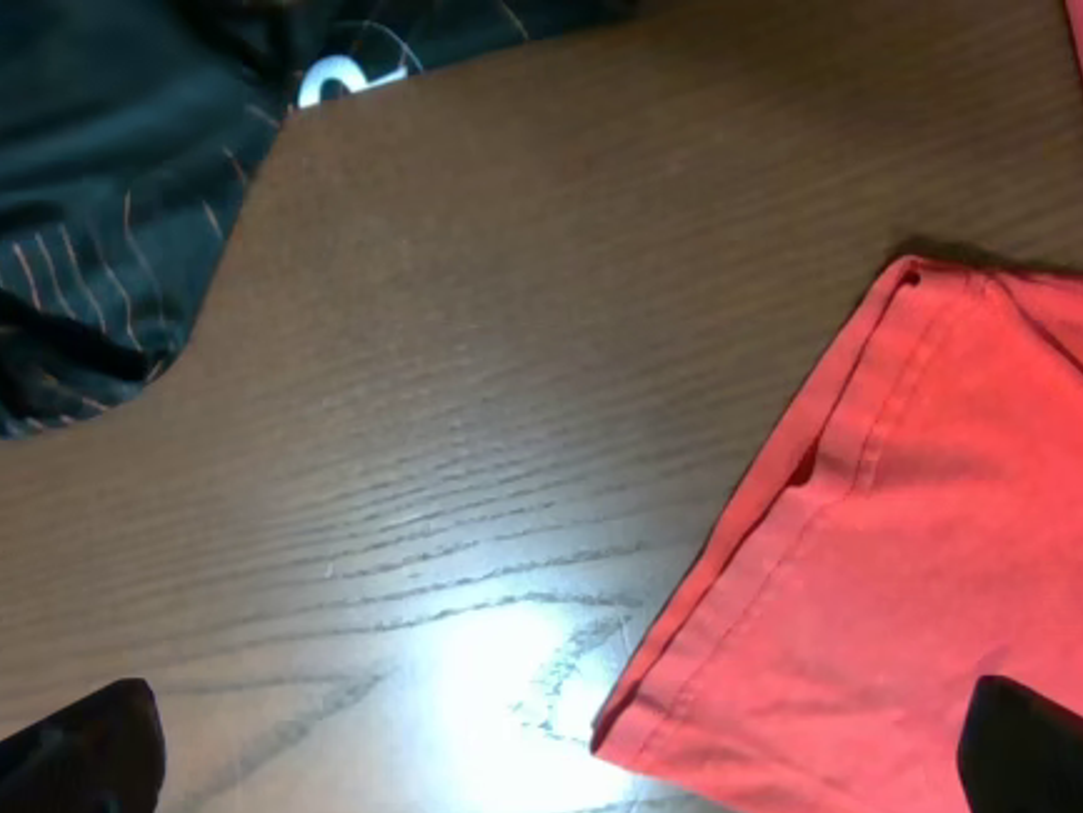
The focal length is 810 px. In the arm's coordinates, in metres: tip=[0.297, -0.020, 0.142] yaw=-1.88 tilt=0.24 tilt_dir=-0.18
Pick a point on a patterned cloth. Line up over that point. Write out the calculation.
Patterned cloth: pixel (3, 196)
Spot straight below the gripper: (575, 466)
Gap right in the image ≈ -0.168 m
Gap up in the image ≈ 0.081 m
Image right, in the arm's axes = (cos(yaw), sin(yaw)) = (cos(-1.88), sin(-1.88)) = (-0.304, -0.953)
Image up, in the arm's axes = (-sin(yaw), cos(yaw)) = (0.953, -0.304)
Move = gap right × image right + gap up × image up = -0.168 × (-0.304, -0.953) + 0.081 × (0.953, -0.304) = (0.128, 0.135) m
Target = tip + move = (0.297, -0.020) + (0.128, 0.135) = (0.425, 0.115) m
Length of the move = √(0.128² + 0.135²) = 0.186 m
Lined up before the move (within 0.02 m)? 0.186 ≥ 0.02, so no
